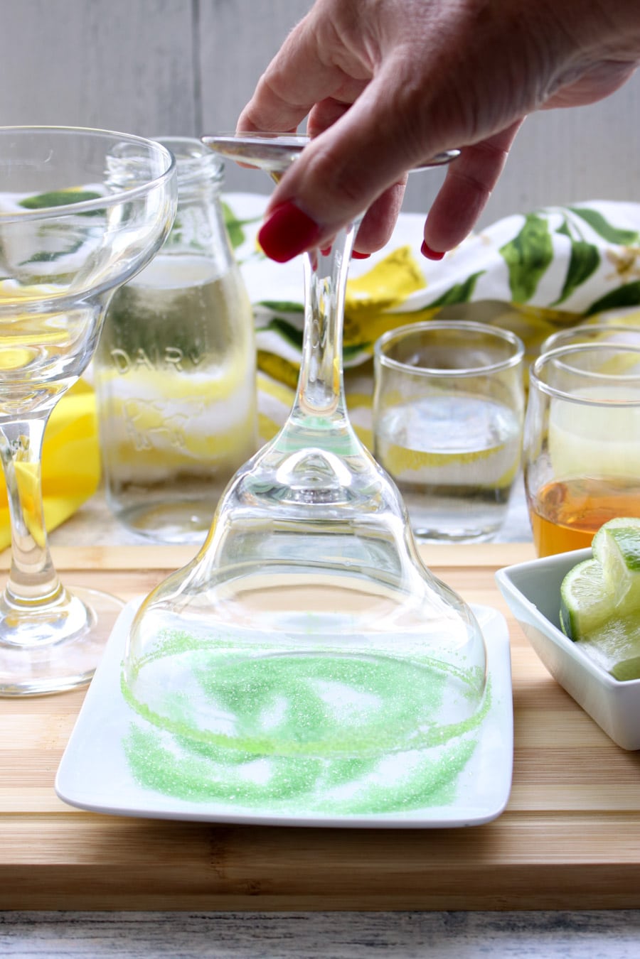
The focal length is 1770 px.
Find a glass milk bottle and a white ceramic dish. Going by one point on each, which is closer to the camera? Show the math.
Glass milk bottle: pixel (178, 367), depth ≈ 73.5 cm
White ceramic dish: pixel (129, 797), depth ≈ 52.4 cm
Compare the depths: 52.4 < 73.5
Closer: white ceramic dish
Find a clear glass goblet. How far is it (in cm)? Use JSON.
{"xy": [305, 589], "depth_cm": 57.2}
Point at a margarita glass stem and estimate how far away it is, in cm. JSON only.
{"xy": [324, 337], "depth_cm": 54.4}
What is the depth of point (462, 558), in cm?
71.4
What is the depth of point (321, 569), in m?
0.571
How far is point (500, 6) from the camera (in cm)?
47.8
